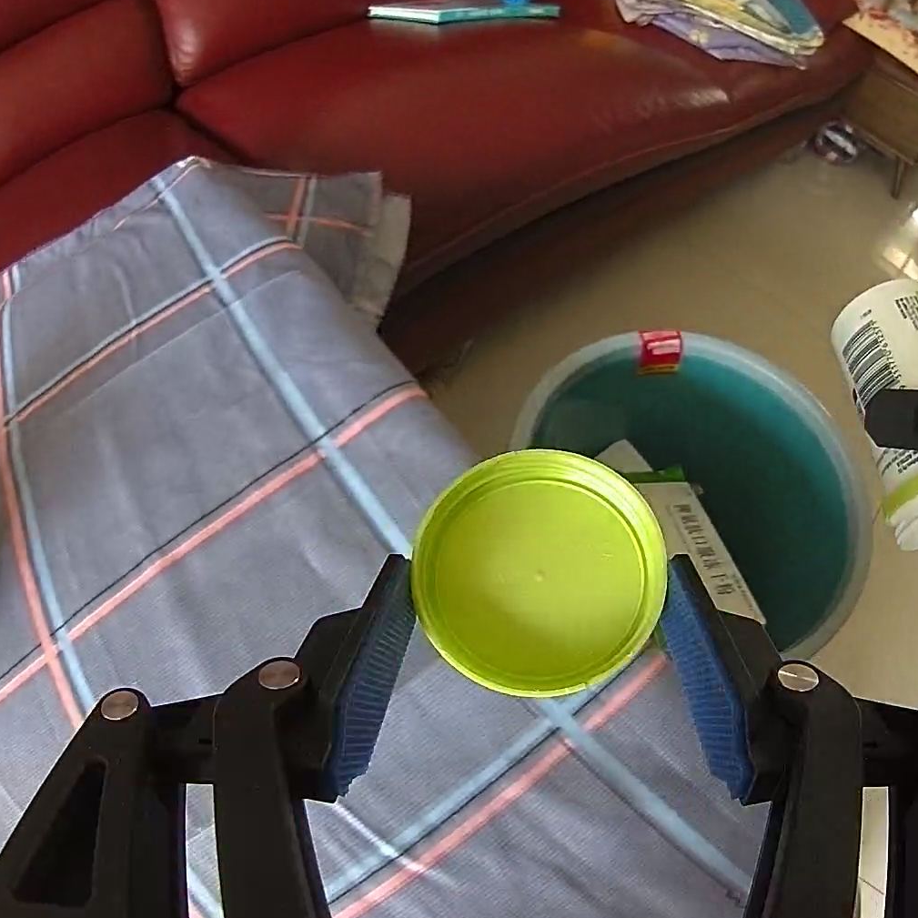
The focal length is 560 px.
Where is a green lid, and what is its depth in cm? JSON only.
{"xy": [538, 572], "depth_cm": 12.0}
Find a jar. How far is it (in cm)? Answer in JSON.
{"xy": [910, 342], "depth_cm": 16.0}
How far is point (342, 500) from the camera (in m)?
0.229
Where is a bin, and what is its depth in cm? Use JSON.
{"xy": [769, 467], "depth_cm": 40.2}
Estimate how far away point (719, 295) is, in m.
1.052
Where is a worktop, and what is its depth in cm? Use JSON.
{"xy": [186, 477], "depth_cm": 22.5}
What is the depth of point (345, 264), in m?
0.460
